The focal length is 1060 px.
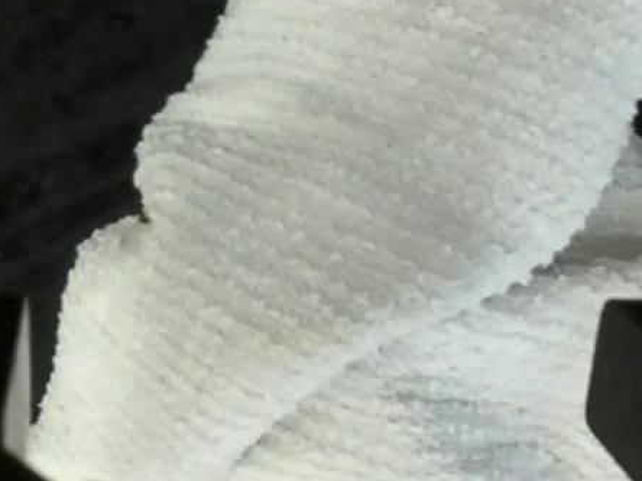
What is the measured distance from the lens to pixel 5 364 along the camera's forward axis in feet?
0.426

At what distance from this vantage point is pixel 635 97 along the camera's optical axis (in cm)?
20.6

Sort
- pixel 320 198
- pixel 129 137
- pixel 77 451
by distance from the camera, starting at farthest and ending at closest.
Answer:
1. pixel 129 137
2. pixel 77 451
3. pixel 320 198

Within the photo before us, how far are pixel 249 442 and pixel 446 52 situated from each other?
8.1cm

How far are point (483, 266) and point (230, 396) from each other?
0.051 metres

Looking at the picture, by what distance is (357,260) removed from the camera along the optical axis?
0.628ft

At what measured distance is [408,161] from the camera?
0.196 m

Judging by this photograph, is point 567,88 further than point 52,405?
No

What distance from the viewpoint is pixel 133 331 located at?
0.668ft

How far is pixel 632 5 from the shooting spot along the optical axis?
20.3 centimetres

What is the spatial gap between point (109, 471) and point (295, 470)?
0.039 meters

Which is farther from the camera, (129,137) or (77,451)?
(129,137)

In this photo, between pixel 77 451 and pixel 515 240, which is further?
pixel 77 451

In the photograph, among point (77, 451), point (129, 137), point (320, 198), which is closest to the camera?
point (320, 198)

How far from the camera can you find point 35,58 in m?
0.263

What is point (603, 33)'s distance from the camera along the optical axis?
0.659 feet

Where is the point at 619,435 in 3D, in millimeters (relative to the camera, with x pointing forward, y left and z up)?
(164, -41, -28)

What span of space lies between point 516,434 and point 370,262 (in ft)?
0.154

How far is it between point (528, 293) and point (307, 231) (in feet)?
0.148

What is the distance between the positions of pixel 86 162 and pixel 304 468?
0.352 ft

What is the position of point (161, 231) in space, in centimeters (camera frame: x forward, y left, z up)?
(20.0, 3.0, 0.2)

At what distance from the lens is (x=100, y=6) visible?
0.258m

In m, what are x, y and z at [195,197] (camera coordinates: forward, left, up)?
(0.201, 0.024, 0.008)
